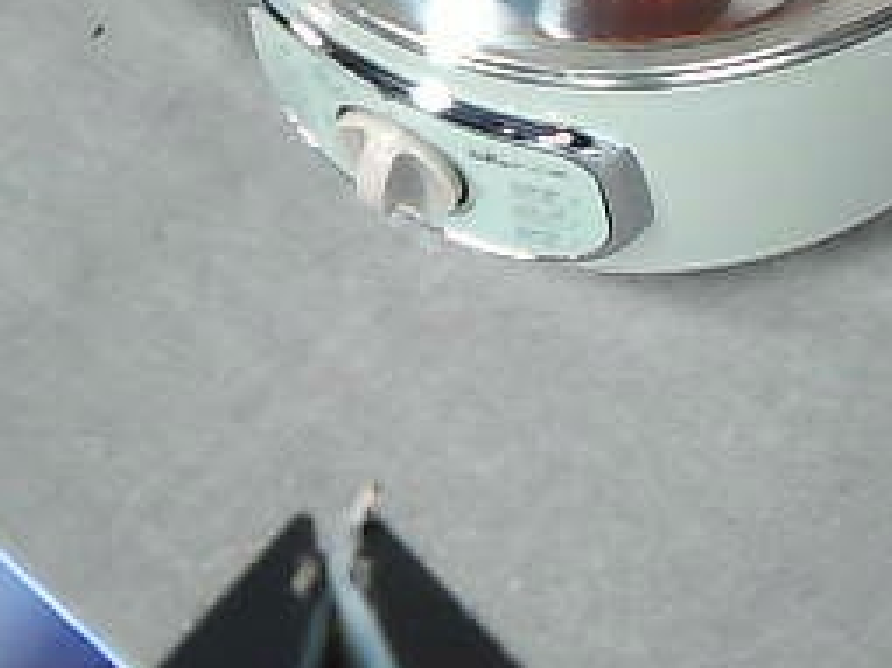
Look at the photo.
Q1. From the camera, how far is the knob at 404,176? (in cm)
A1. 40.7 centimetres.

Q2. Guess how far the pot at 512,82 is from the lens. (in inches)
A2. 14.4 inches.

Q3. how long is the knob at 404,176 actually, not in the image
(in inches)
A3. 1.4 inches.

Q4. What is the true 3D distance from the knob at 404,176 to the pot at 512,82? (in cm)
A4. 5.2 centimetres.

